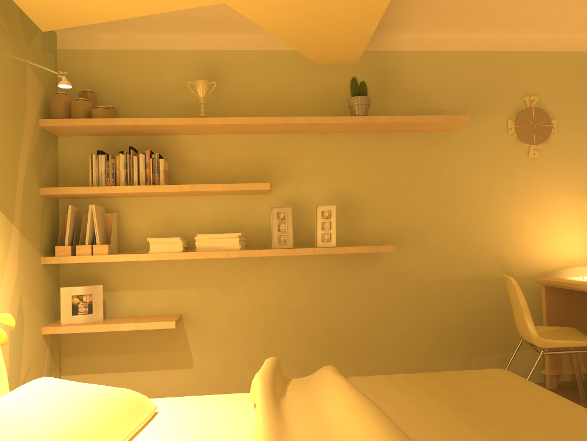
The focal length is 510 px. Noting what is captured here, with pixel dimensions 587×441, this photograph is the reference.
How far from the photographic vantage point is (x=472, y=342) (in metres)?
3.45

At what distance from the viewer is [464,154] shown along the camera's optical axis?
138 inches

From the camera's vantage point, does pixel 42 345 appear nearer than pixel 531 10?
Yes

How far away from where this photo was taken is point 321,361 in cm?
335

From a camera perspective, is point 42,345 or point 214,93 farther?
point 214,93

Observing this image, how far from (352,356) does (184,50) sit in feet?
7.56

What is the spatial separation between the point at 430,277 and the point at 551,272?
2.84 feet

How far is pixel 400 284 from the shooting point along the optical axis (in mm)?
3418

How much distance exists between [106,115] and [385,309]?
2149 millimetres

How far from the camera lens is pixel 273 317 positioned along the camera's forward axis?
10.9 ft

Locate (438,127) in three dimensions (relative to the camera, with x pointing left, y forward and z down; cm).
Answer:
(-95, 334, -61)

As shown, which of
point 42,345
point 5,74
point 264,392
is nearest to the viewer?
point 264,392

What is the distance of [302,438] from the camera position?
1541mm

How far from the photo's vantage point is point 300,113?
3.40 m

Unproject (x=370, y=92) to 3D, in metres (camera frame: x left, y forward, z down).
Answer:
(-0.52, 3.46, -0.87)

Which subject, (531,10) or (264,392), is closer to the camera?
(264,392)

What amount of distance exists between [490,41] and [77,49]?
9.16 feet

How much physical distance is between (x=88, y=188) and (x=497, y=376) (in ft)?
7.77

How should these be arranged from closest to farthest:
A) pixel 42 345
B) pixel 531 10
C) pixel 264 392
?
1. pixel 264 392
2. pixel 42 345
3. pixel 531 10

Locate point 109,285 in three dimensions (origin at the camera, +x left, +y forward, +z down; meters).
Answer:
(1.17, 3.24, 0.41)

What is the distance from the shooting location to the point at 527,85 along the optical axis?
3566 millimetres

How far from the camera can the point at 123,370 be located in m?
3.22

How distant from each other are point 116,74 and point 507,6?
249 cm
